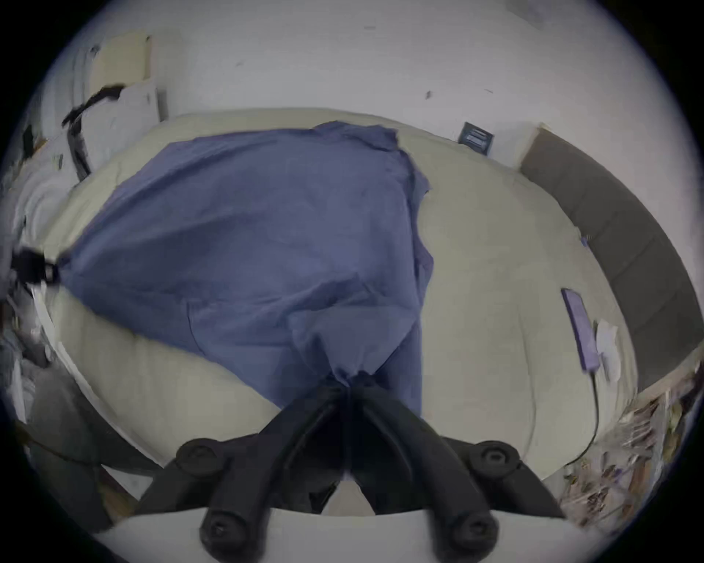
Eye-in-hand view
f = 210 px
Relative to the camera, pixel (186, 187) sits at a depth of 24 cm.
The z-distance from the camera to pixel (391, 178) is 30 cm.
Seen from the camera, pixel (382, 183) lies at a depth of 28 cm.
The difference in camera distance, pixel (281, 108) minus pixel (529, 298), is 43 cm.
